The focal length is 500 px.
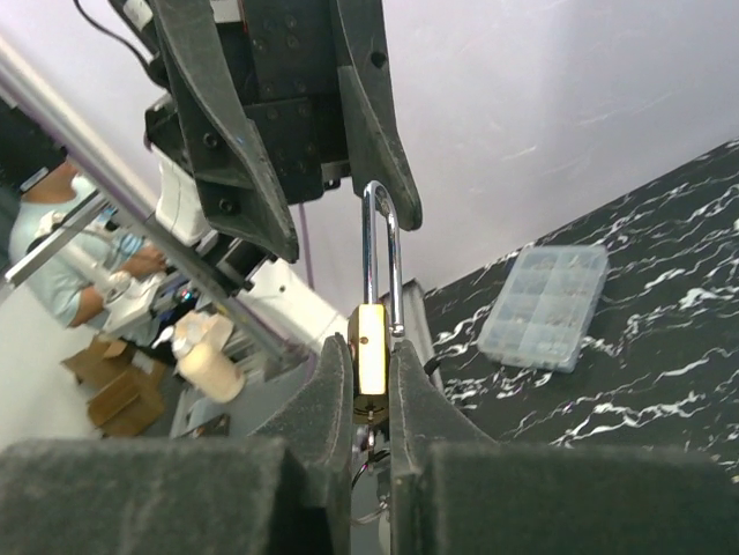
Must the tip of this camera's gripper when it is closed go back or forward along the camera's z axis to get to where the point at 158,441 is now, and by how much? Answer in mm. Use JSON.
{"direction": "back", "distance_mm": 115}

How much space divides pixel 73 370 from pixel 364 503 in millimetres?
2400

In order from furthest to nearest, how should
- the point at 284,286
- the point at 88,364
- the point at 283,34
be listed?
1. the point at 88,364
2. the point at 284,286
3. the point at 283,34

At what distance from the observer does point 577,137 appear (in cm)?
80.7

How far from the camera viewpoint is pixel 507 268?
85.5 centimetres

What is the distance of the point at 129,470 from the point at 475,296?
84.0cm

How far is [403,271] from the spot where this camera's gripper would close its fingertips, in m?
0.804

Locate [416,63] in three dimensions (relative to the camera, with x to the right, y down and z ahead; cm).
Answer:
(6.8, -31.1, 72.6)

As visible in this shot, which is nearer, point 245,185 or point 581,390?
point 245,185

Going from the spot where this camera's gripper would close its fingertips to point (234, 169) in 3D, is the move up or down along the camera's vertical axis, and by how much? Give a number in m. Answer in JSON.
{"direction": "up", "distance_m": 0.065}

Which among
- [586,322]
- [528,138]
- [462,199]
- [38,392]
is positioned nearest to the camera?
[586,322]

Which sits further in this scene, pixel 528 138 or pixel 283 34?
pixel 528 138

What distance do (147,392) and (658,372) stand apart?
2.421m

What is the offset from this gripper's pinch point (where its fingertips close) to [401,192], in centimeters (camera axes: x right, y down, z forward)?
(1.7, -5.3, 5.0)

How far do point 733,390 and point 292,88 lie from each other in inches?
22.17

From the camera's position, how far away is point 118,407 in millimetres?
2424

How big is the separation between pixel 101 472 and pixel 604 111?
89.0 centimetres

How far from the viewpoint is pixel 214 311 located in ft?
3.838

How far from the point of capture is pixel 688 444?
1.685 feet

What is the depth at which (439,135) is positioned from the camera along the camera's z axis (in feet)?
2.607

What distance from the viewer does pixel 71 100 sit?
0.719 meters

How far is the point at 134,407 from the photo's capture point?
2.442 m

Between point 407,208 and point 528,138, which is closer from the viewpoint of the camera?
point 407,208

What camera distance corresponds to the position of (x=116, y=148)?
2.504 feet

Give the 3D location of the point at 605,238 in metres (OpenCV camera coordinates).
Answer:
(0.375, -0.061, 0.783)

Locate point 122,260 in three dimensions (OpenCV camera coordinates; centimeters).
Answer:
(-72.4, -4.9, 148.4)

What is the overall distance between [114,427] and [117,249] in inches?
53.78
